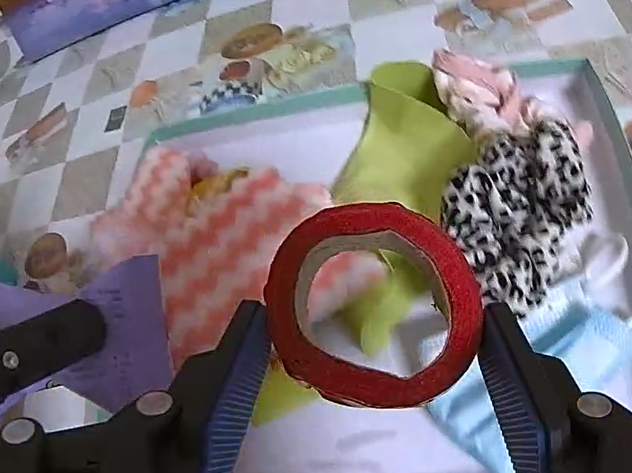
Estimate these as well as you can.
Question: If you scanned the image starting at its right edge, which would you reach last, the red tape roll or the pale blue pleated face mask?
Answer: the red tape roll

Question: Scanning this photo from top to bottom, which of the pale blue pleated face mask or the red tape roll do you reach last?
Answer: the pale blue pleated face mask

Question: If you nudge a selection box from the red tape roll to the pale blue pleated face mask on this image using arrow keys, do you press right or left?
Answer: right

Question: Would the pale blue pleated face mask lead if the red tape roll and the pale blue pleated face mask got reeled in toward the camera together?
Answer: no

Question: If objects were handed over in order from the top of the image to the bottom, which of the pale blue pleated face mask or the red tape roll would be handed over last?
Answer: the pale blue pleated face mask

